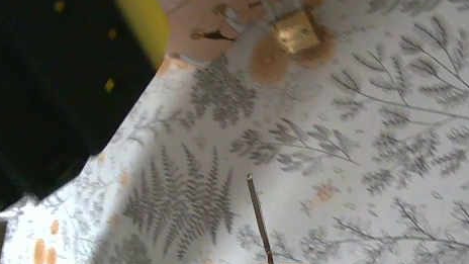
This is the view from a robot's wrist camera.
**How wide should I open the fingers to get around the small brass-gold padlock @ (x=294, y=30), in inches?**
~1.1 inches

**Identify the one closer to the camera: the fern-print cloth or the small brass-gold padlock @ (x=294, y=30).**
the fern-print cloth

